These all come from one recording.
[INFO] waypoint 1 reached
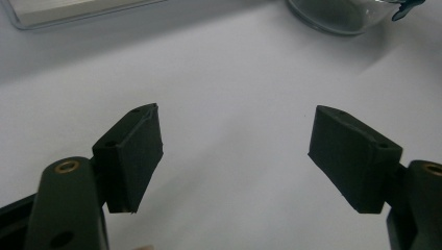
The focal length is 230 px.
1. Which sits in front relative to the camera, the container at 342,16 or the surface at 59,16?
the surface at 59,16
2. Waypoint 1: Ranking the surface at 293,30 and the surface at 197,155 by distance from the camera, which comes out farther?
the surface at 293,30
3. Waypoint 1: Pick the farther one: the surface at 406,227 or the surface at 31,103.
the surface at 31,103
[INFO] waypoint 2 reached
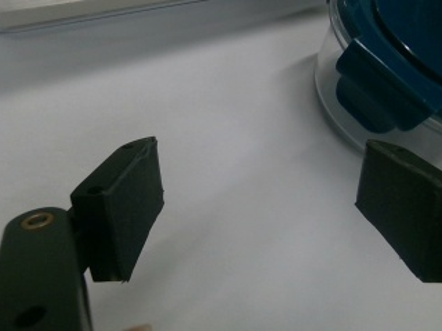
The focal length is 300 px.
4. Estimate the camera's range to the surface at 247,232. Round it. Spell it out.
fifteen centimetres
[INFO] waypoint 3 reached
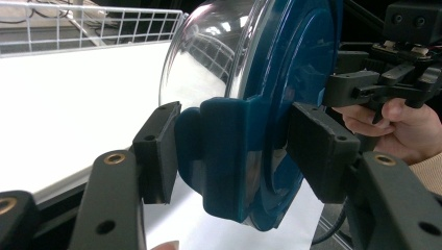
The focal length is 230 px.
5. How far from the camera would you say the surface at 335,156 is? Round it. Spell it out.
eight centimetres
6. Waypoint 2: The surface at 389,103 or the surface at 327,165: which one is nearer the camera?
the surface at 389,103
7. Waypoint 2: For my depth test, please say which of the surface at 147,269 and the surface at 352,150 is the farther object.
the surface at 352,150
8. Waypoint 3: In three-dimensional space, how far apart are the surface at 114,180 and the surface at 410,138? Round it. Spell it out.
twenty-nine centimetres
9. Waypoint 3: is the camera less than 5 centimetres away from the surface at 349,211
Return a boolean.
false
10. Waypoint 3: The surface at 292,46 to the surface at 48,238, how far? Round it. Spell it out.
eleven centimetres
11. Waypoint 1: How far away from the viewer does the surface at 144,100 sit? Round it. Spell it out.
seventeen centimetres
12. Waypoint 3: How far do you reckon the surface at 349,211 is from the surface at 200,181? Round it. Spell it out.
six centimetres
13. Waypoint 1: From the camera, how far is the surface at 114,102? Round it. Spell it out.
sixteen centimetres
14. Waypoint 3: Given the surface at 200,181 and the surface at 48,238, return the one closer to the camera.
the surface at 48,238
